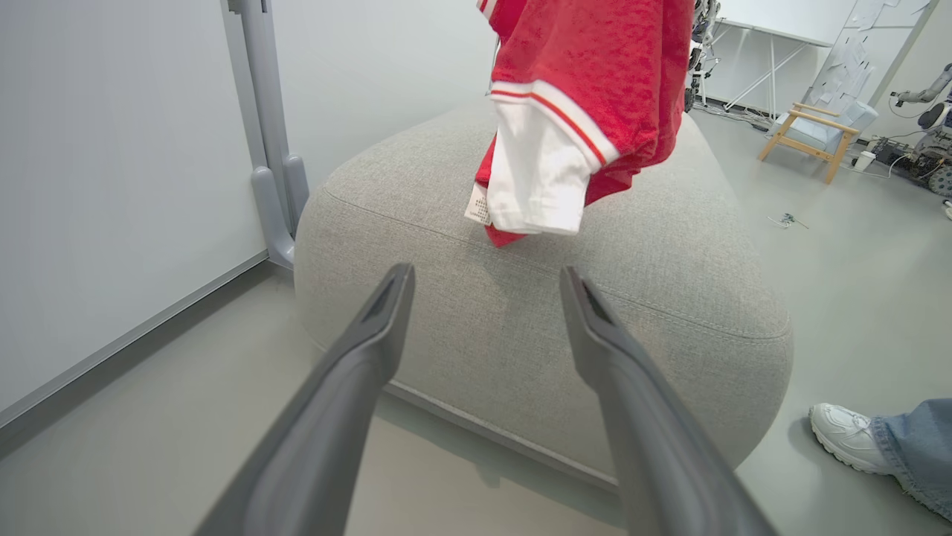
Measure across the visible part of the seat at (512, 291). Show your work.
Real span ≈ 52.6 cm
Edge pixels: (294, 276), (785, 310)
Apparent span = √((785 - 294)² + (310 - 276)²) = 492 px
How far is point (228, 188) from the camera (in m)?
0.565
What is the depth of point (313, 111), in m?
0.671
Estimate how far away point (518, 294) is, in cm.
33.9
